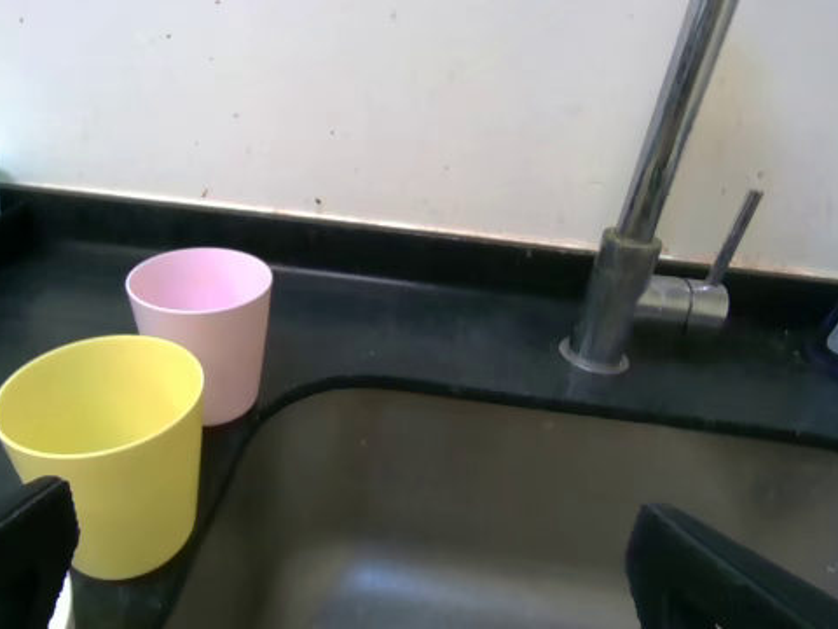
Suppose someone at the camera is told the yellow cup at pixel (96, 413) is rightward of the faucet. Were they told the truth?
No.
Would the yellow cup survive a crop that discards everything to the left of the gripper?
No.
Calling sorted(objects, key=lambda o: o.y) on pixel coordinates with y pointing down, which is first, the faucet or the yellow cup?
The faucet.
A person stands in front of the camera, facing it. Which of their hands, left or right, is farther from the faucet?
Right.
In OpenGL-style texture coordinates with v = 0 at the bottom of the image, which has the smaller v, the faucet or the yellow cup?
The yellow cup.
